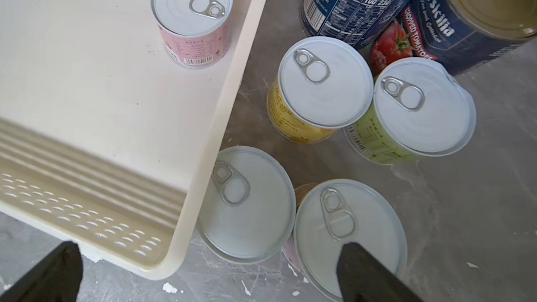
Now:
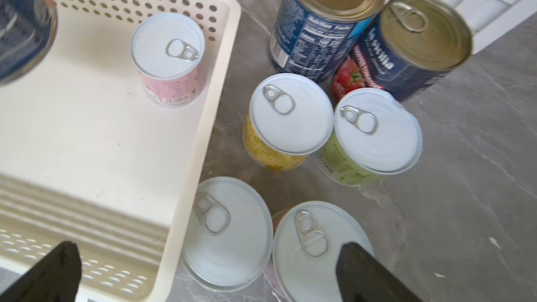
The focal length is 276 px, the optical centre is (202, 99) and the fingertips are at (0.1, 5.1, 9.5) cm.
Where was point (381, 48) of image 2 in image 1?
[441, 11]
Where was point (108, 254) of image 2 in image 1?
[122, 213]
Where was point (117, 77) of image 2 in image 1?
[136, 32]
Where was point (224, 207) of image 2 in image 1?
[245, 178]
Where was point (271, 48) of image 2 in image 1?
[304, 9]
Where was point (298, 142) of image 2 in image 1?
[330, 114]
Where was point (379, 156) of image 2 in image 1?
[422, 136]
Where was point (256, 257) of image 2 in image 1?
[276, 232]
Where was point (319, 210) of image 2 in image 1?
[349, 189]
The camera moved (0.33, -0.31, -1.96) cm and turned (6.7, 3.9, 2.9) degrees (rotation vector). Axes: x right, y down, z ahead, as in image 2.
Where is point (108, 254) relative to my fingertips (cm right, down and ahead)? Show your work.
Match in image 1: (122, 213)
Lens distortion: small
Without the rotation = (122, 213) rotated by (-6.7, -3.9, -2.9) degrees = (103, 261)
Shift in y = 261 - 254 = 7 px, too small to triangulate
Depth ≈ 25.8 cm
Right of the camera ≈ -8.9 cm
Down from the camera ≈ 13.6 cm
Offset = (right, down, depth) - fingertips = (-8.9, 13.6, 25.8) - (0.1, 5.1, 9.5) = (-9.0, 8.5, 16.3) cm
Between the fingers? no
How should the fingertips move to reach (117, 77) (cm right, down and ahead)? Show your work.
Match in image 1: (136, 32)
Lens distortion: small
Without the rotation = (136, 32) rotated by (-6.7, -3.9, -2.9) degrees = (115, 68)
Shift in y = 68 - 77 = -9 px, too small to triangulate
Depth ≈ 33.2 cm
Right of the camera = (x - centre x) × depth / focal length = (117 - 202) × 33.2 / 276 = -10.2 cm
Down from the camera = (y - centre y) × depth / focal length = (77 - 99) × 33.2 / 276 = -2.6 cm
Offset = (right, down, depth) - fingertips = (-10.2, -2.6, 33.2) - (0.1, 5.1, 9.5) = (-10.3, -7.7, 23.7) cm
Between the fingers? no
